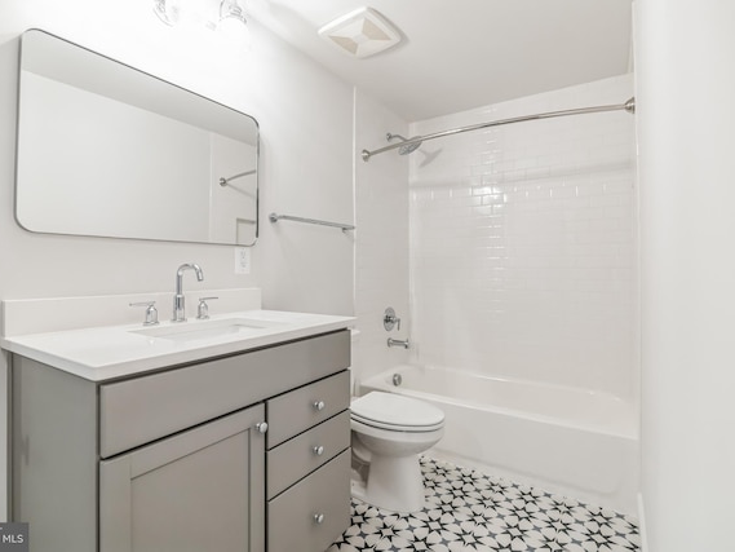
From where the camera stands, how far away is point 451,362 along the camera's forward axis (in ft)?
9.90

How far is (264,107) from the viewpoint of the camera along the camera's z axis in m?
1.92

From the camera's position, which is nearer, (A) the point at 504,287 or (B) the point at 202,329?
(B) the point at 202,329

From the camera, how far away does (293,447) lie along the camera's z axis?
1.28m

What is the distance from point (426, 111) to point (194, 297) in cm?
224

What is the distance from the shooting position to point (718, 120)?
0.48 metres

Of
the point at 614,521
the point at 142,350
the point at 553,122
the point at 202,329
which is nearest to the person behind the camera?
the point at 142,350

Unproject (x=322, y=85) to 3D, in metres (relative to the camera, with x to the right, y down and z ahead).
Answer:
(-0.27, -1.10, 2.28)

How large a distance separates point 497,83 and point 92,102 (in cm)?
224

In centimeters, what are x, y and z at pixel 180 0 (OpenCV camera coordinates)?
(-72, -106, 149)

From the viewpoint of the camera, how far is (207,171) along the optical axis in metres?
1.66

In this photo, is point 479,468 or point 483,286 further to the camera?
point 483,286

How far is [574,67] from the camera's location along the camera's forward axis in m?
2.36

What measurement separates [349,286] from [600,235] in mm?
1599

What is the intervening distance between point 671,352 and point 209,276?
5.10 feet

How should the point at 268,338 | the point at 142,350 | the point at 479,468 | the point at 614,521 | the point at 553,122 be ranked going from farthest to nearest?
the point at 553,122, the point at 479,468, the point at 614,521, the point at 268,338, the point at 142,350

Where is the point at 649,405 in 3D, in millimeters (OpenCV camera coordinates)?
(1000, 461, 1445)

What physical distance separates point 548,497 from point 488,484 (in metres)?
0.28

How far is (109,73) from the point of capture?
4.34ft

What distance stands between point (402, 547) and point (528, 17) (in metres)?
2.39

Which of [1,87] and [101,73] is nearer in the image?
[1,87]

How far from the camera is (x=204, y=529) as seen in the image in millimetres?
1012

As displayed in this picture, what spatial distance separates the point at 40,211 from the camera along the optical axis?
45.8 inches
